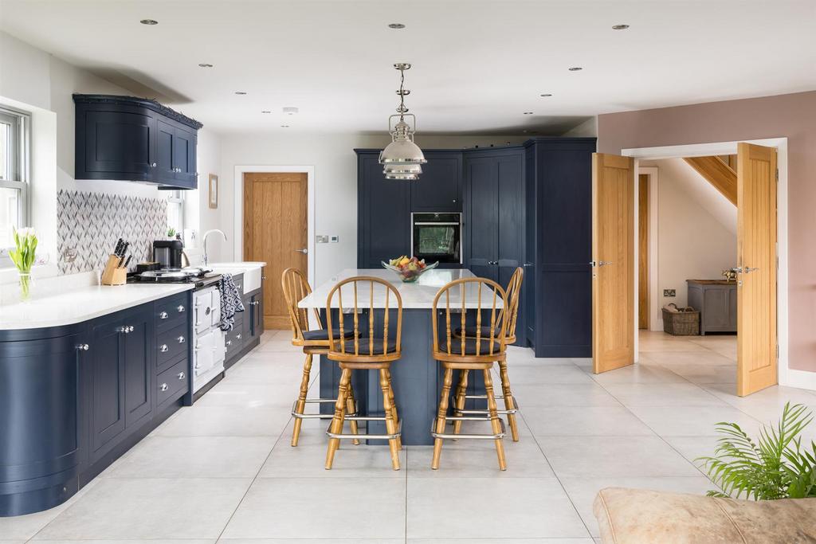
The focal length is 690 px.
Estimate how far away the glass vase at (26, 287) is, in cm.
370.1
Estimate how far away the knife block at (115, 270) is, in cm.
497.7
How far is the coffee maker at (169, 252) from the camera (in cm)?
607.4
